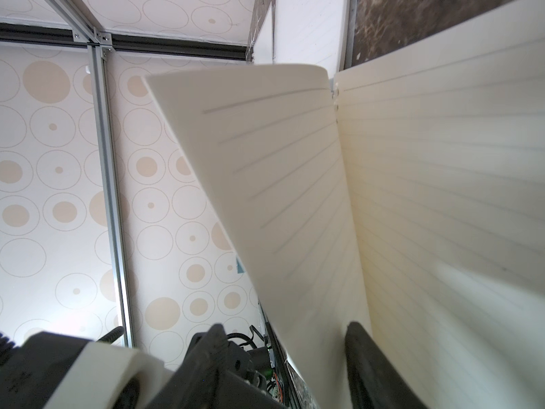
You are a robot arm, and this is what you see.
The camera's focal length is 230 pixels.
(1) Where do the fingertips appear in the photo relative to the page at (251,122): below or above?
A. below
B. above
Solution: A
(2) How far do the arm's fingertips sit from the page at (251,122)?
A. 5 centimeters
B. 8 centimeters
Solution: B
